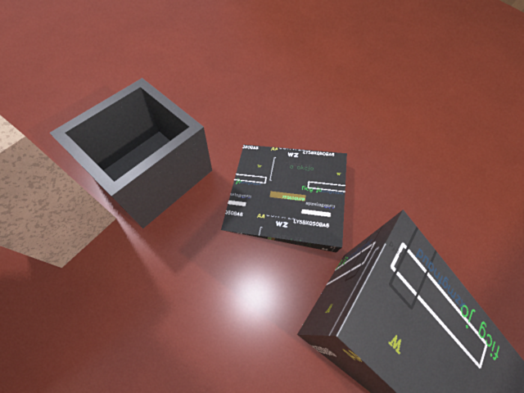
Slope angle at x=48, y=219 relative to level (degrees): 90
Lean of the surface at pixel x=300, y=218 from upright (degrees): 81
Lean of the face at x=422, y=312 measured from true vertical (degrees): 60
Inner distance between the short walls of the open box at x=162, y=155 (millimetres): 73
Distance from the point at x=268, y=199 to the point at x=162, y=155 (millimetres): 109
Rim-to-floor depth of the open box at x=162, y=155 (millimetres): 61
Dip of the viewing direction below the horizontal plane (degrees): 63
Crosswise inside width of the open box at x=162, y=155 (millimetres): 66
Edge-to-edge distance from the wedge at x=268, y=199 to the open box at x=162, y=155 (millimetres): 25
